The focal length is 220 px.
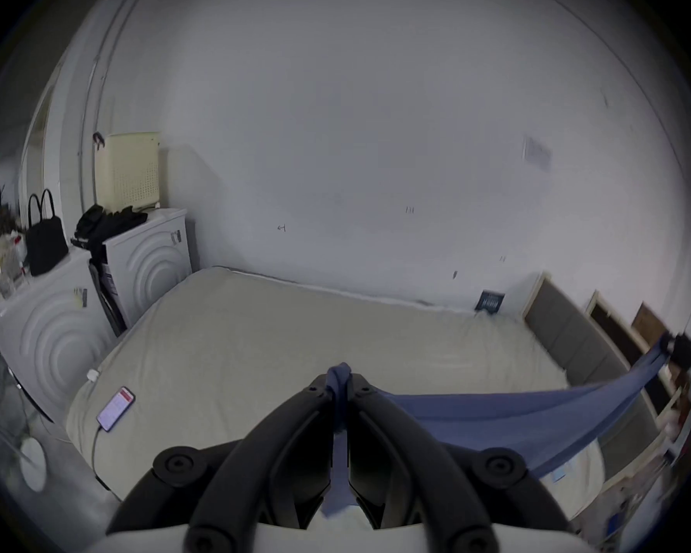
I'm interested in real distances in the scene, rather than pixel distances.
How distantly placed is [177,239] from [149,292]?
0.356m

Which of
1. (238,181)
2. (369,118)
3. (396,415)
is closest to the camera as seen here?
(396,415)

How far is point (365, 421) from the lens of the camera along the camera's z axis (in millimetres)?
73

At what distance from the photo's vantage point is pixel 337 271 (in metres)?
1.231

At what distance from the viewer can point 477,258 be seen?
1096mm

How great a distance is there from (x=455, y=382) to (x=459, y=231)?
0.749 metres

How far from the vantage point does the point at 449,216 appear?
1.034 meters

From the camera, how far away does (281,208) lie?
3.689 ft

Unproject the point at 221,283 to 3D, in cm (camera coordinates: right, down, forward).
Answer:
(-65.7, 3.6, 104.8)

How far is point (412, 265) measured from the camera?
3.814ft

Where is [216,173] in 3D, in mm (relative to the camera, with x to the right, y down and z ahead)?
(-763, -618, 1077)

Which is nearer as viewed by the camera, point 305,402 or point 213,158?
point 305,402

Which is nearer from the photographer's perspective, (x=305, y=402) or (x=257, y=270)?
(x=305, y=402)

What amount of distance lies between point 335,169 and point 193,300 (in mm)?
933

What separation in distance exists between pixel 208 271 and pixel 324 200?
78.2 centimetres

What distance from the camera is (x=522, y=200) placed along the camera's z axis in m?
0.926

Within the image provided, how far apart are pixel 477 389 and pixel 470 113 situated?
4.204ft

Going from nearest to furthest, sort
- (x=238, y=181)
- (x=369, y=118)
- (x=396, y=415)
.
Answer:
1. (x=396, y=415)
2. (x=369, y=118)
3. (x=238, y=181)

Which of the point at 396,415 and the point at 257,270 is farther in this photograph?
the point at 257,270

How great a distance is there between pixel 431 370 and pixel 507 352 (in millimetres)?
555

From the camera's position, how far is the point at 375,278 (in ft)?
4.001

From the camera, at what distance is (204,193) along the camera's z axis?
1.131 meters

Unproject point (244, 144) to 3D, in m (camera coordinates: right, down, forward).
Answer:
(-0.557, -0.738, 0.998)
